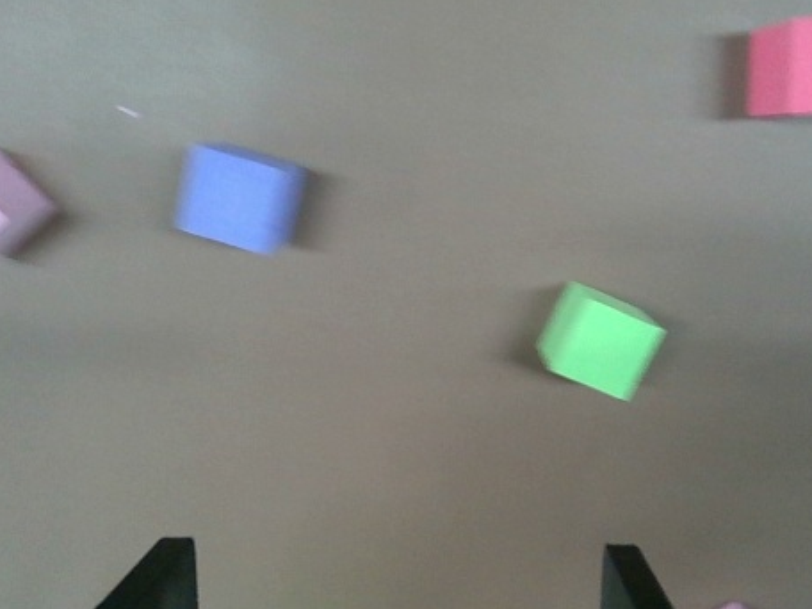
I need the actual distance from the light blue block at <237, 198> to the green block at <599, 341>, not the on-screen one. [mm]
roughly 270 mm
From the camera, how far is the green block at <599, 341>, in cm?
Maybe 49.8 cm.
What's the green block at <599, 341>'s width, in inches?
About 3.3 in, judging by the image.
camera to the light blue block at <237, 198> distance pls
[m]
About 0.459 m from the camera.
